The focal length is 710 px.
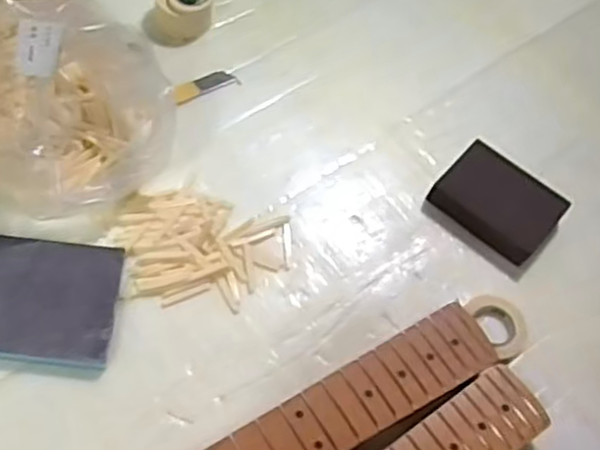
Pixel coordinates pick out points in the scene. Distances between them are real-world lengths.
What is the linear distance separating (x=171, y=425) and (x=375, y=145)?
31.8cm

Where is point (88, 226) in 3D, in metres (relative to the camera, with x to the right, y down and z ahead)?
(-0.176, 0.001, 0.581)

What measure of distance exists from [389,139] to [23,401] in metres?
0.395

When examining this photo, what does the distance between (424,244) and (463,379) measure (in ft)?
0.424

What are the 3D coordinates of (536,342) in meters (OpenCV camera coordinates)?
(0.186, 0.094, 0.591)

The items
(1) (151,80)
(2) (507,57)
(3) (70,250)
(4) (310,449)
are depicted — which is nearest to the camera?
(4) (310,449)

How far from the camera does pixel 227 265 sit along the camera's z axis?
582 mm

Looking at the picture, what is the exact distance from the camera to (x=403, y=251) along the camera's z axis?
619 millimetres

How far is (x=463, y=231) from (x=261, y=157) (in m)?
0.187

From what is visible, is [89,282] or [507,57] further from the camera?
[507,57]

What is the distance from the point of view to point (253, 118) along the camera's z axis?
0.666m

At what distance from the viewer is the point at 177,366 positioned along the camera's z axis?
0.534 metres

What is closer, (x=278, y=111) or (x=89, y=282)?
(x=89, y=282)

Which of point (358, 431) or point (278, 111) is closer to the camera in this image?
point (358, 431)

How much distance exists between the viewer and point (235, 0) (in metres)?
0.744

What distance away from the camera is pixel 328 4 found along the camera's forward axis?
0.759 metres

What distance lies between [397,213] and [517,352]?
0.490ft

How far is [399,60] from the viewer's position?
721 mm

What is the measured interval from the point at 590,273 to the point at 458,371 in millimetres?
159

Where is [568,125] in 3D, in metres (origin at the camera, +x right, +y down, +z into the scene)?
(0.241, -0.090, 0.684)

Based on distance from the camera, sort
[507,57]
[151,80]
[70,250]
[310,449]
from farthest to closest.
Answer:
[507,57] > [151,80] > [70,250] > [310,449]

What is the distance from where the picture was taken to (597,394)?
0.581m

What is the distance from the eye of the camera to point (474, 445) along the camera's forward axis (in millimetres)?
520
